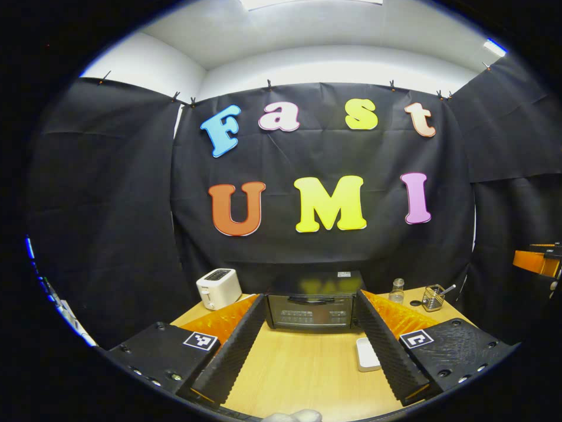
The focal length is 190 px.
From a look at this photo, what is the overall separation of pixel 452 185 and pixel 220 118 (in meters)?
1.37

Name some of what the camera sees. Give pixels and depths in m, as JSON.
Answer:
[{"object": "closed oven", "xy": [312, 307], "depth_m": 0.498}]

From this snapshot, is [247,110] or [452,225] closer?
[452,225]

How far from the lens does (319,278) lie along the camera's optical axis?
0.61 m

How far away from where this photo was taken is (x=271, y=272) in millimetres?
884

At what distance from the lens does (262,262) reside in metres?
0.90

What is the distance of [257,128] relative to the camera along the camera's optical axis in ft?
3.04

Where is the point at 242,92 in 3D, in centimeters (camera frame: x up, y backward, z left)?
(83.2, -94.2, 28.1)

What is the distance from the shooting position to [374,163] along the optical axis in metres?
0.81

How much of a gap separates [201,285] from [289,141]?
2.777ft

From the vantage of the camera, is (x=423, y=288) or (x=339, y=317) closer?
(x=339, y=317)

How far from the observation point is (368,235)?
819 millimetres

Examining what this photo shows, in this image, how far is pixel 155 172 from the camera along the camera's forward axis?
0.79 meters

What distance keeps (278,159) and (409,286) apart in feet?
3.39

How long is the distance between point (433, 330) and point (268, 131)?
1032 mm

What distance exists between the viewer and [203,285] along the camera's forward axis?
65.5 cm

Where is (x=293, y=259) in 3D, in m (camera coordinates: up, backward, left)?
(-0.268, -0.881, -0.058)
